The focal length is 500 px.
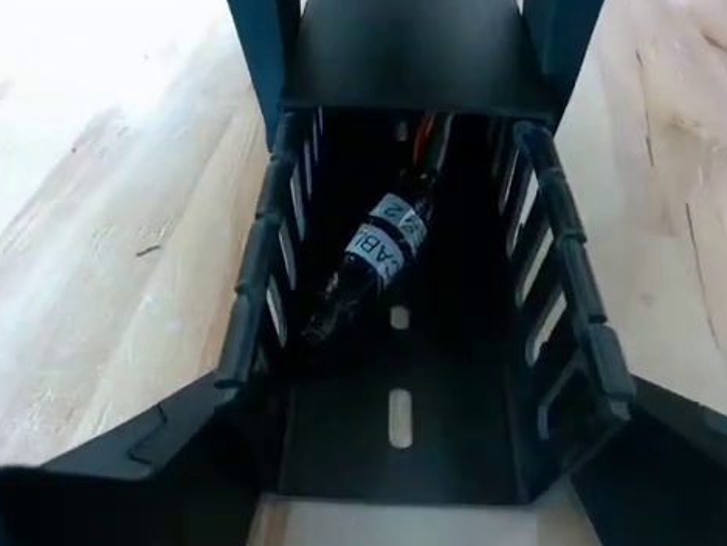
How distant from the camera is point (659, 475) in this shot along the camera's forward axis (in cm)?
6.9

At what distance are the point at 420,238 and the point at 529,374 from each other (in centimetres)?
4.5

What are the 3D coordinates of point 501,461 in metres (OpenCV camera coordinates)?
(0.031, 0.043, 0.113)

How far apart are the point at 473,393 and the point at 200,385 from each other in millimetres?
68

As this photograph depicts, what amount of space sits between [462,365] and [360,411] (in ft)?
0.093

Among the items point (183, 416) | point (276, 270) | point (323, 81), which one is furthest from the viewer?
point (323, 81)

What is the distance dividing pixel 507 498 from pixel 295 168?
85mm

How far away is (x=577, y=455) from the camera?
0.262 feet

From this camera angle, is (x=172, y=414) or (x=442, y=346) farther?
(x=442, y=346)

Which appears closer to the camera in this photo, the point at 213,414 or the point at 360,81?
the point at 213,414

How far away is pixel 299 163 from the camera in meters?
0.113

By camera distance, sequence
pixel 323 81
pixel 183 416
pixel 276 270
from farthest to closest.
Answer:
pixel 323 81 → pixel 276 270 → pixel 183 416

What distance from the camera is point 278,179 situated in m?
0.100

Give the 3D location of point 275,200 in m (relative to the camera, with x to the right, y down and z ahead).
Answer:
(-0.017, -0.014, 0.097)

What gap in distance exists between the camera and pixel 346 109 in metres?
0.113

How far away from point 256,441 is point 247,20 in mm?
93

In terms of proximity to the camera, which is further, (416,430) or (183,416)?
(416,430)

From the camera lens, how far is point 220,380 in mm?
75

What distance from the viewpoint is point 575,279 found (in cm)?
8.5

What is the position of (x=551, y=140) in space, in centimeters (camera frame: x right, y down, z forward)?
(4.0, -2.8, 10.7)

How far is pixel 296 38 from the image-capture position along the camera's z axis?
127 millimetres

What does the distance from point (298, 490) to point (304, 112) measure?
0.275 feet

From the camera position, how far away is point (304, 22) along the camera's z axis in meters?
0.133
